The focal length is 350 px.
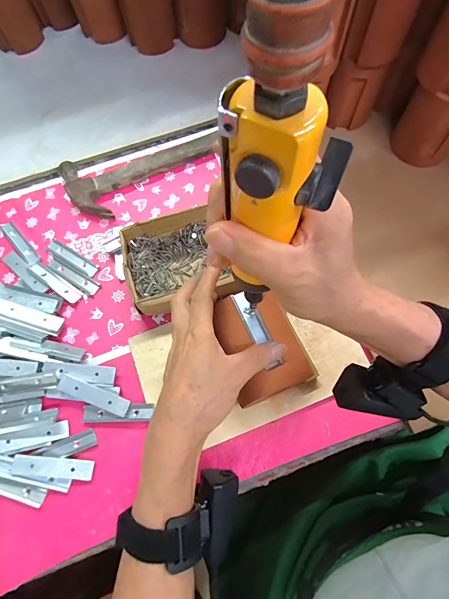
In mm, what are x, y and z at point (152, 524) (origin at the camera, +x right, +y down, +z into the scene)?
(-52, 162, 250)

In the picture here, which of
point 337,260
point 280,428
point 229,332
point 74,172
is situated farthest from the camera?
point 74,172

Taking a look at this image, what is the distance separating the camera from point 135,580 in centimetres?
24.2

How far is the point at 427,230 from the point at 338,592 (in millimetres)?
399

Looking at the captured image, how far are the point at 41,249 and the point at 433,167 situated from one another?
531 mm

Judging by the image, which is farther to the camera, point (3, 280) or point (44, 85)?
point (44, 85)

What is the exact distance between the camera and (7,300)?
1.361 ft

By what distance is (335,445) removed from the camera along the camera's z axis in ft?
1.214

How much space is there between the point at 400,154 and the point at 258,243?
0.413 metres

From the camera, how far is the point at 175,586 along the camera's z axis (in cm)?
25.0

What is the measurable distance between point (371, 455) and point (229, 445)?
192 millimetres

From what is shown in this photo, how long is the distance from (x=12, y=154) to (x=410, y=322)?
0.555 meters

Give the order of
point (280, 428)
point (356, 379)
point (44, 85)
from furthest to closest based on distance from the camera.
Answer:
1. point (44, 85)
2. point (280, 428)
3. point (356, 379)

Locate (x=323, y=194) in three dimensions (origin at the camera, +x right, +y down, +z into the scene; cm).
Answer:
(4.4, -4.6, 15.4)

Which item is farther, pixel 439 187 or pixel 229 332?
pixel 439 187

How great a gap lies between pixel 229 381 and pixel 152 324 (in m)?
0.170

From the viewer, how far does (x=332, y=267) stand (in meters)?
0.194

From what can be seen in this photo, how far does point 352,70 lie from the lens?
1.379 ft

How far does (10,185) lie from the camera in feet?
1.625

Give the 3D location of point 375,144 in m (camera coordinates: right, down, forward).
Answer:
(0.213, -0.219, 0.491)

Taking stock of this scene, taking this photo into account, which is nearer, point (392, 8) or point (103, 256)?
point (392, 8)

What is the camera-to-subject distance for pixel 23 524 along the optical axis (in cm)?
34.8

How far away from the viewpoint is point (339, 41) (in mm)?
376
